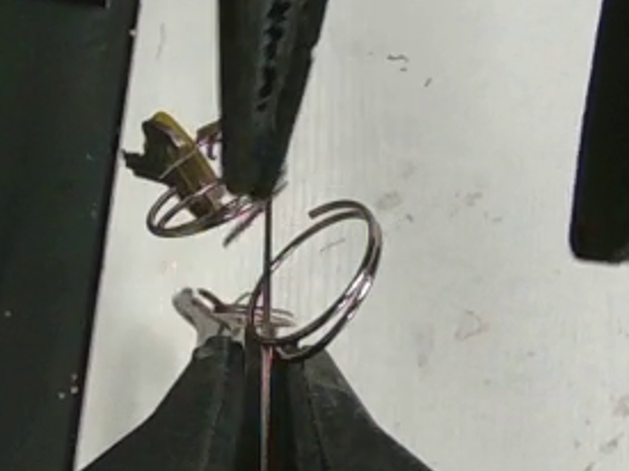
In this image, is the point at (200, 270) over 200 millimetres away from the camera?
yes
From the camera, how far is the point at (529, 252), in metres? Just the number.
0.413
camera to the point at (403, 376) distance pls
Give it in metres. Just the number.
0.388
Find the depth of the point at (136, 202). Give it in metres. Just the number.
0.376
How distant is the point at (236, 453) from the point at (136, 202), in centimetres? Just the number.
27.8
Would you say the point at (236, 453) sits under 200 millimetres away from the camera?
yes
